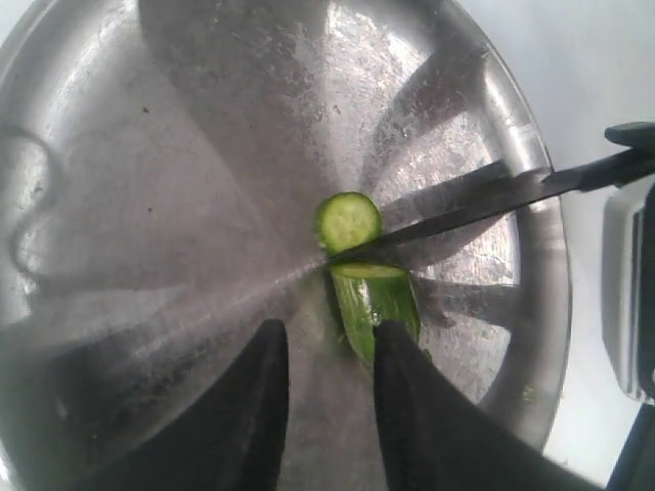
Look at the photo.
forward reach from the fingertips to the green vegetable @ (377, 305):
4.1 centimetres
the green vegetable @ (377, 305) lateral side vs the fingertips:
right
